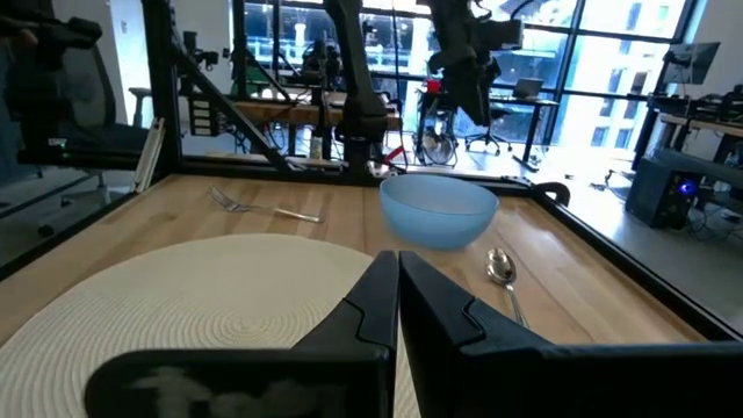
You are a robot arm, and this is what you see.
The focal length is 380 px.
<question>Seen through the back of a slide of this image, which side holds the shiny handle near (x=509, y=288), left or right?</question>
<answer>left</answer>
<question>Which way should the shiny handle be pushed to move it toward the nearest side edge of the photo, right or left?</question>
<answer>right</answer>
